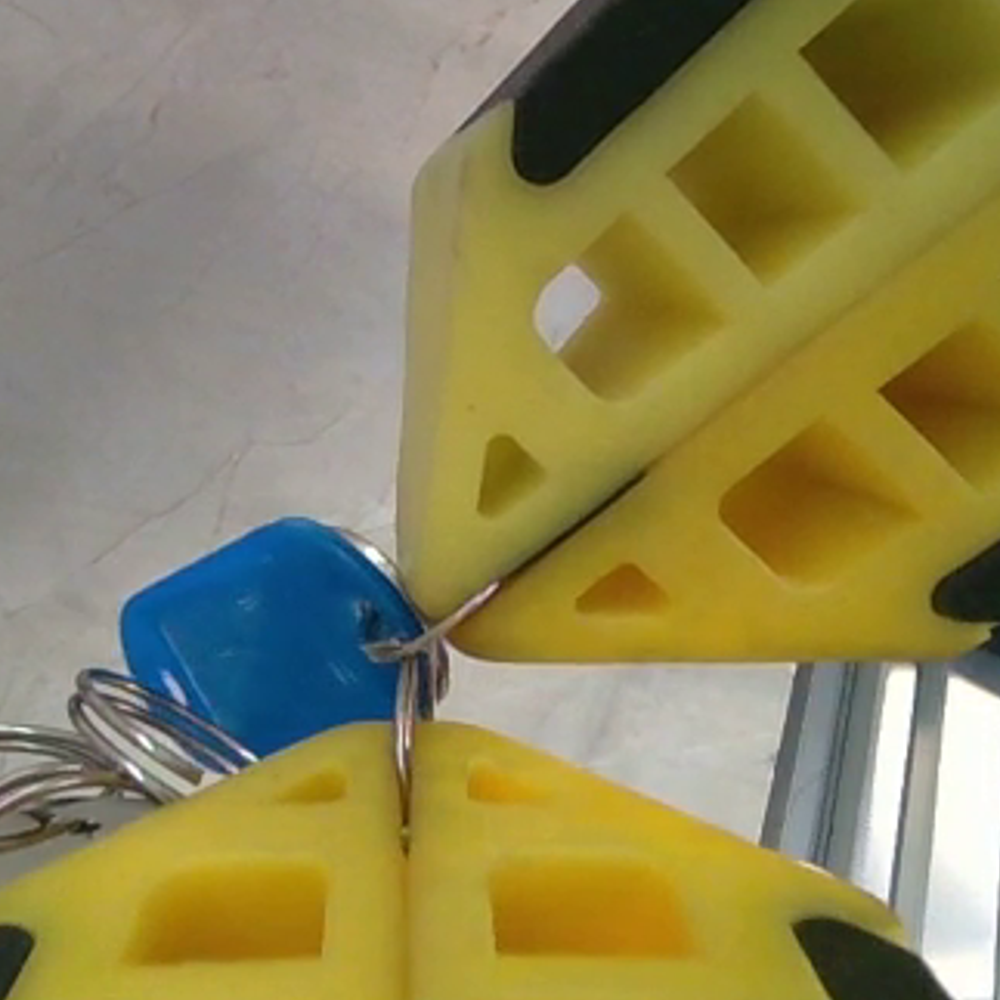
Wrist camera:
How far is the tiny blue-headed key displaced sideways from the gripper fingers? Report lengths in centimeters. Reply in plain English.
From here, 0.9cm left.
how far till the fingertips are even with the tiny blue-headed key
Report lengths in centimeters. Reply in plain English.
About 1.6cm.
